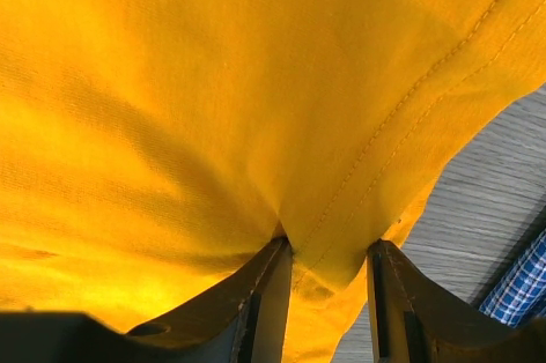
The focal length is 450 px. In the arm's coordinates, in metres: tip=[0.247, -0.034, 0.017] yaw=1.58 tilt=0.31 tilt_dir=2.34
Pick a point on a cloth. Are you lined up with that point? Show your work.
Cloth: pixel (194, 89)
Where the gripper would land: (328, 248)
Error right in the image: about -0.031 m
Error up in the image: about 0.058 m
Image right, in the arm's axes = (cos(yaw), sin(yaw)) = (cos(1.58), sin(1.58)) = (-0.009, 1.000)
Image up, in the arm's axes = (-sin(yaw), cos(yaw)) = (-1.000, -0.009)
Move = error right * image right + error up * image up = -0.031 * (-0.009, 1.000) + 0.058 * (-1.000, -0.009) = (-0.058, -0.032) m
Goal = tip + move = (0.247, -0.034) + (-0.058, -0.032) = (0.189, -0.066) m
Length of the move = sqrt((-0.058)^2 + (-0.032)^2) = 0.066 m
Lined up (within 0.02 m)? 0.066 >= 0.02, so no
